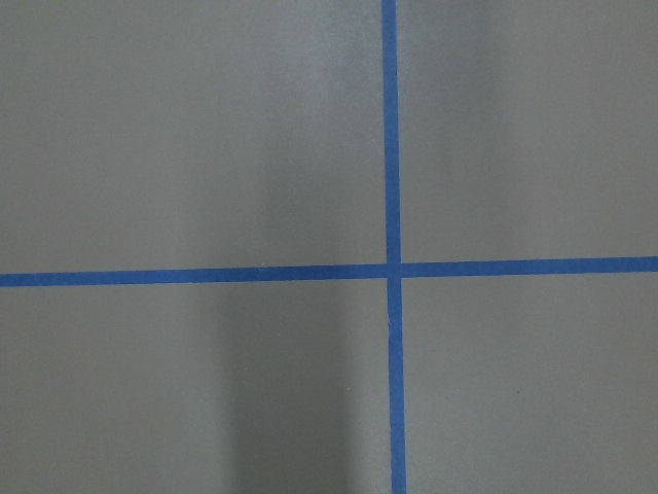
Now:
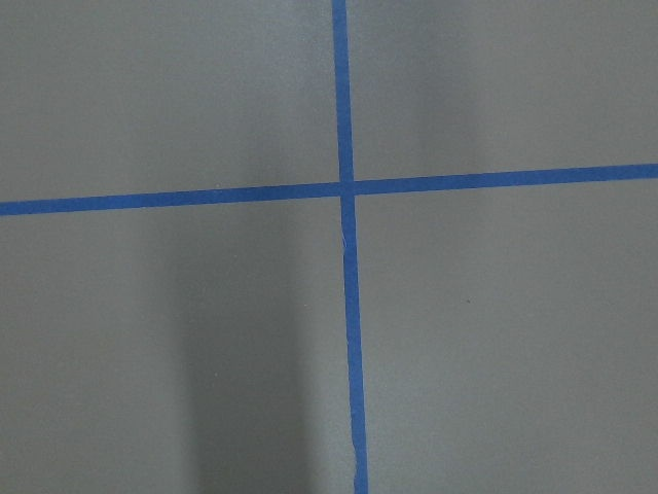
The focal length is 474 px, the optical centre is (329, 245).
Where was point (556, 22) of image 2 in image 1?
[613, 107]
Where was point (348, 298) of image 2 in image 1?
[392, 382]
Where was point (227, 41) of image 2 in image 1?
[277, 120]
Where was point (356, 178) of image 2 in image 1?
[403, 260]
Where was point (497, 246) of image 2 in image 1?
[547, 334]
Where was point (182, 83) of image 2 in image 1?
[231, 161]
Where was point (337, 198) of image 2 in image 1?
[384, 279]
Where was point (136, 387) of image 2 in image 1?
[176, 462]
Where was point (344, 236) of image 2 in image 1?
[390, 318]
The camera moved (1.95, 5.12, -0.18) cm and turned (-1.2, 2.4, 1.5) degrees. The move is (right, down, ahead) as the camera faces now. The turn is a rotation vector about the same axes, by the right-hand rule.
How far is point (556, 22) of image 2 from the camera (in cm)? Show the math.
In image 1: (613, 107)
Lens distortion: small
Corrected for the turn = (613, 107) rotated by (1.2, -2.4, -1.5) degrees = (585, 93)
Disparity in y = 93 - 22 = 71 px
Pixels from centre = 93 - 245 = -152 px
Depth = (focal length * move down - pixels from centre * move ahead) / disparity = (474 * 5.12 - (-152) * (-0.18)) / 71 = (2426.88 - 27.36) / 71 = 2399.52 / 71 = 33.8 cm
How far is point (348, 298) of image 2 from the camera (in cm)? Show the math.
In image 1: (392, 382)
Lens distortion: small
Corrected for the turn = (392, 382) rotated by (1.2, -2.4, -1.5) degrees = (375, 369)
Disparity in y = 369 - 298 = 71 px
Pixels from centre = 369 - 245 = 124 px
Depth = (focal length * move down - pixels from centre * move ahead) / disparity = (474 * 5.12 - 124 * (-0.18)) / 71 = (2426.88 - (-22.32)) / 71 = 2449.2 / 71 = 34.5 cm
